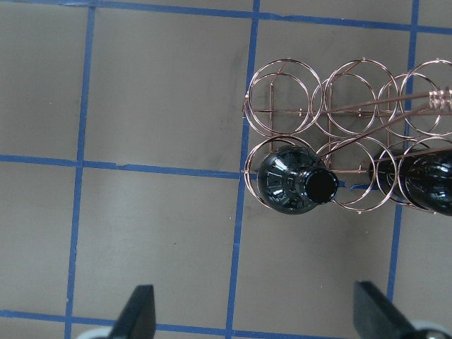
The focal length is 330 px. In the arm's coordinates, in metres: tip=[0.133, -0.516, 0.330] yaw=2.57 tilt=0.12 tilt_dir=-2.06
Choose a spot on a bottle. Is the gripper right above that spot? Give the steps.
Bottle: at (295, 183)
Spot straight below the gripper: (238, 214)
Gap right in the image ≈ 0.042 m
Gap up in the image ≈ 0.050 m
Image right, in the arm's axes = (cos(yaw), sin(yaw)) = (cos(2.57), sin(2.57)) = (-0.841, 0.541)
Image up, in the arm's axes = (-sin(yaw), cos(yaw)) = (-0.541, -0.841)
Move = gap right * image right + gap up * image up = 0.042 * (-0.841, 0.541) + 0.050 * (-0.541, -0.841) = (-0.062, -0.019) m
New position = tip + move = (0.133, -0.516) + (-0.062, -0.019) = (0.071, -0.535) m
Distance to move = sqrt((-0.062)^2 + (-0.019)^2) = 0.065 m
Lined up (within 0.02 m)? 0.065 >= 0.02, so no
